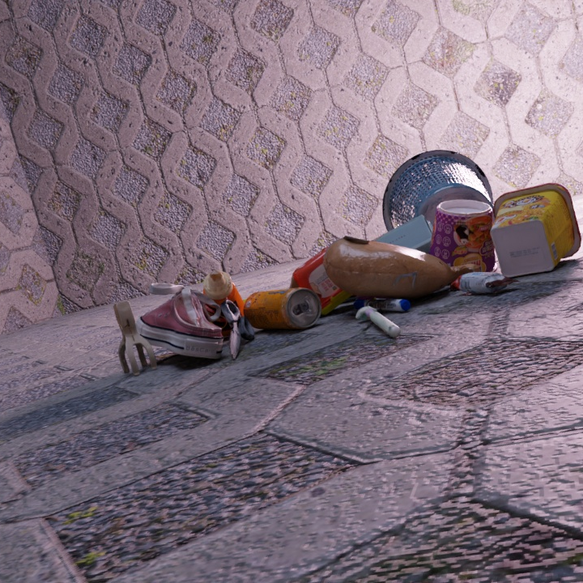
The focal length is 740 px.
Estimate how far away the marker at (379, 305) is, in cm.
101.5
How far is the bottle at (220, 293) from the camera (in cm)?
110.2
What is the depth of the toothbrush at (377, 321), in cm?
87.6
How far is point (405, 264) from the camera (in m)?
0.995
